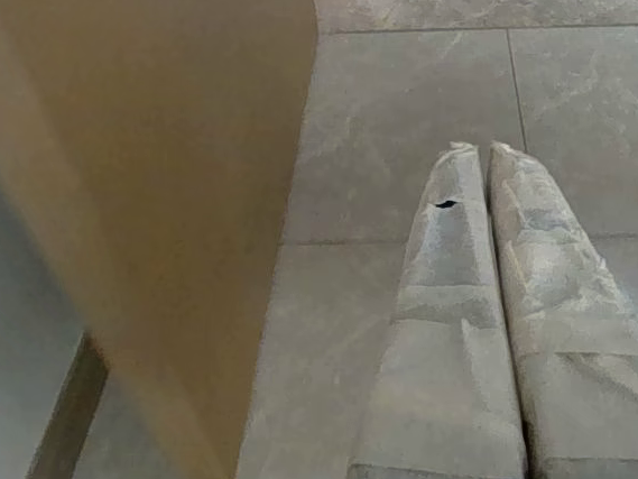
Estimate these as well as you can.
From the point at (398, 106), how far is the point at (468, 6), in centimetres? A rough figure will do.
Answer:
40
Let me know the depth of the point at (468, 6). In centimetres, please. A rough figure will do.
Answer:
160
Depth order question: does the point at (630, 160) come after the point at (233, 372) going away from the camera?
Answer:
yes
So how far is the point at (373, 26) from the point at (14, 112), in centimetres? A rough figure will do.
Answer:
121
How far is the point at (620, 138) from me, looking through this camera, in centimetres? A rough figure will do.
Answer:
123
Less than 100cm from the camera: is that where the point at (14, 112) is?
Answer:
yes
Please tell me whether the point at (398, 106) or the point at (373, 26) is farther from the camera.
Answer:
point at (373, 26)
